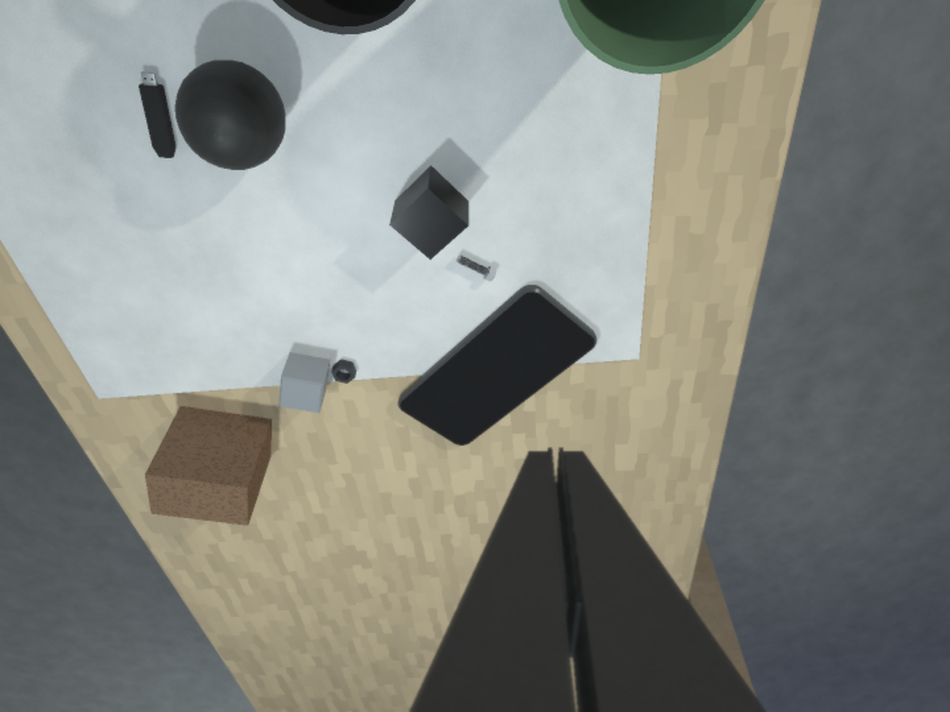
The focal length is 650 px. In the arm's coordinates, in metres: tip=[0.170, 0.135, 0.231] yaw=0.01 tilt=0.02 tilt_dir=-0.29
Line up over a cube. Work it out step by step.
Cube: pixel (430, 212)
Spot straight below the gripper: (499, 29)
Offset right in the picture ≈ -0.042 m
Offset up in the picture ≈ -0.092 m
Picture right, in the arm's axes = (cos(yaw), sin(yaw)) = (cos(0.01), sin(0.01)) = (1.000, 0.010)
Picture up, in the arm's axes = (-sin(yaw), cos(yaw)) = (-0.010, 1.000)
Move = offset right × picture right + offset up × picture up = -0.042 × (1.000, 0.010) + (-0.092) × (-0.010, 1.000) = (-0.041, -0.092) m
Target = tip + move = (0.170, 0.135) + (-0.041, -0.092) = (0.129, 0.043) m
Length of the move = √((-0.041)² + (-0.092)²) = 0.101 m
Lined up to begin with (within 0.02 m)? 0.101 ≥ 0.02, so no
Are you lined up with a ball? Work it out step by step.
Ball: pixel (230, 115)
Spot straight below the gripper: (499, 29)
Offset right in the picture ≈ -0.138 m
Offset up in the picture ≈ -0.026 m
Picture right, in the arm's axes = (cos(yaw), sin(yaw)) = (cos(0.01), sin(0.01)) = (1.000, 0.010)
Picture up, in the arm's axes = (-sin(yaw), cos(yaw)) = (-0.010, 1.000)
Move = offset right × picture right + offset up × picture up = -0.138 × (1.000, 0.010) + (-0.026) × (-0.010, 1.000) = (-0.138, -0.027) m
Target = tip + move = (0.170, 0.135) + (-0.138, -0.027) = (0.032, 0.108) m
Length of the move = √((-0.138)² + (-0.027)²) = 0.141 m
Lined up (within 0.02 m)? 0.141 ≥ 0.02, so no
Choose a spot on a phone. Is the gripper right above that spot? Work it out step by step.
Phone: pixel (498, 365)
Spot straight below the gripper: (499, 29)
Offset right in the picture ≈ -0.001 m
Offset up in the picture ≈ -0.231 m
Picture right, in the arm's axes = (cos(yaw), sin(yaw)) = (cos(0.01), sin(0.01)) = (1.000, 0.010)
Picture up, in the arm's axes = (-sin(yaw), cos(yaw)) = (-0.010, 1.000)
Move = offset right × picture right + offset up × picture up = -0.001 × (1.000, 0.010) + (-0.231) × (-0.010, 1.000) = (0.001, -0.231) m
Target = tip + move = (0.170, 0.135) + (0.001, -0.231) = (0.171, -0.096) m
Length of the move = √(0.001² + (-0.231)²) = 0.231 m
Lined up (within 0.02 m)? 0.231 ≥ 0.02, so no
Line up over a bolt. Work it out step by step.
Bolt: pixel (478, 268)
Spot straight below the gripper: (499, 29)
Offset right in the picture ≈ -0.014 m
Offset up in the picture ≈ -0.147 m
Picture right, in the arm's axes = (cos(yaw), sin(yaw)) = (cos(0.01), sin(0.01)) = (1.000, 0.010)
Picture up, in the arm's axes = (-sin(yaw), cos(yaw)) = (-0.010, 1.000)
Move = offset right × picture right + offset up × picture up = -0.014 × (1.000, 0.010) + (-0.147) × (-0.010, 1.000) = (-0.013, -0.147) m
Target = tip + move = (0.170, 0.135) + (-0.013, -0.147) = (0.157, -0.012) m
Length of the move = √((-0.013)² + (-0.147)²) = 0.148 m
Lined up to begin with (within 0.02 m)? 0.148 ≥ 0.02, so no
